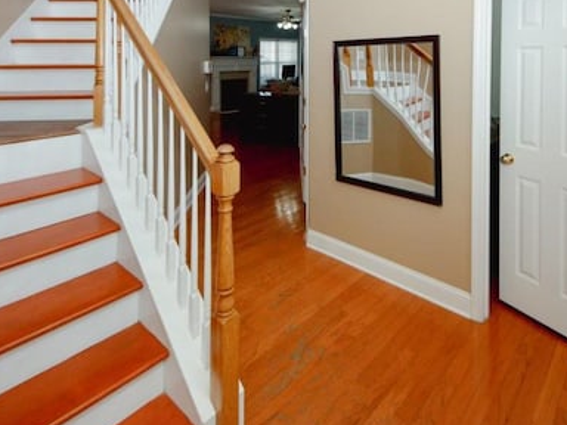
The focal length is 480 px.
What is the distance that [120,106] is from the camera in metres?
2.43

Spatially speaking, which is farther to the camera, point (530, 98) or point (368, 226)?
point (368, 226)

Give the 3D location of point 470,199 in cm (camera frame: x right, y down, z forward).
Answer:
(111, -7, 281)

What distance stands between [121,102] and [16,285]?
3.16ft

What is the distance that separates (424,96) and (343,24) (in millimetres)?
917

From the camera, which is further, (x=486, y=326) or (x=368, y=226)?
(x=368, y=226)

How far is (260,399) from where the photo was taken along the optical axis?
2154 millimetres

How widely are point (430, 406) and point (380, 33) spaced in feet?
7.77

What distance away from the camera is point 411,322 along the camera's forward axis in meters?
2.83

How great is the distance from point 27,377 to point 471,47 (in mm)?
2637

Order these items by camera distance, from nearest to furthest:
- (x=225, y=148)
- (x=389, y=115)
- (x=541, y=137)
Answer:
(x=225, y=148)
(x=541, y=137)
(x=389, y=115)

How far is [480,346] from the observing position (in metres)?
2.55

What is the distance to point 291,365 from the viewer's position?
2.40m

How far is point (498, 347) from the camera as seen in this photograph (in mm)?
2536

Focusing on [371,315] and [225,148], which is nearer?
[225,148]

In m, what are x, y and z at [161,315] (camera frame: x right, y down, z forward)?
(-0.46, 0.39, 1.84)

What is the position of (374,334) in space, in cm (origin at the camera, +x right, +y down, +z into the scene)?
(51, 69, 270)

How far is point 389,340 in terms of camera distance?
2637 millimetres

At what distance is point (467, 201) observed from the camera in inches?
112

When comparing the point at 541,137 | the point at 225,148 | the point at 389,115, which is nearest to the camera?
the point at 225,148

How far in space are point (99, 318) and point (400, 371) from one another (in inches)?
55.7

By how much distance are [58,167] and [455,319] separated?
2.34 meters

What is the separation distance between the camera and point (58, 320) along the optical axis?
168cm
